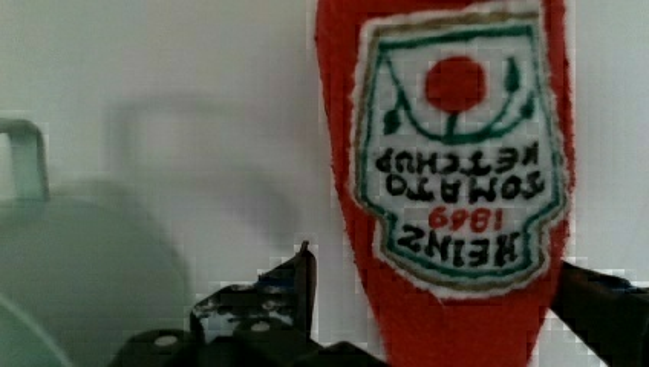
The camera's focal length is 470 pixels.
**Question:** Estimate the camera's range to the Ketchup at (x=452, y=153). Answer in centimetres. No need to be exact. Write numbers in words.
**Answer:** thirteen centimetres

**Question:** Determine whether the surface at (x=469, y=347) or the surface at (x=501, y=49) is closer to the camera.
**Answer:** the surface at (x=501, y=49)

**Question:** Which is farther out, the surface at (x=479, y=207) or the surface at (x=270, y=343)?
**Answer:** the surface at (x=479, y=207)

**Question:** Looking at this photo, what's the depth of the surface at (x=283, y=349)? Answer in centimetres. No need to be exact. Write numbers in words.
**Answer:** nine centimetres

